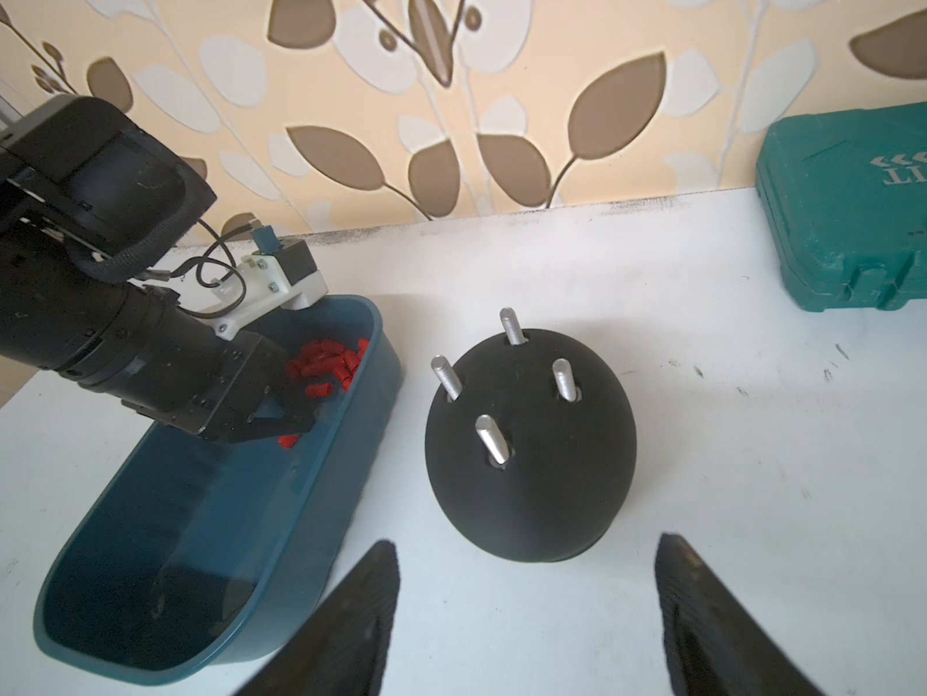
### How distant is the blue tray seen at 185,581 from the gripper fingertips?
335 millimeters

### Tell me which way, left or right, the TCP should go for the green tool case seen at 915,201.
Right

### How much more must the gripper move forward for its fingers to be level with the green tool case?
228 millimeters

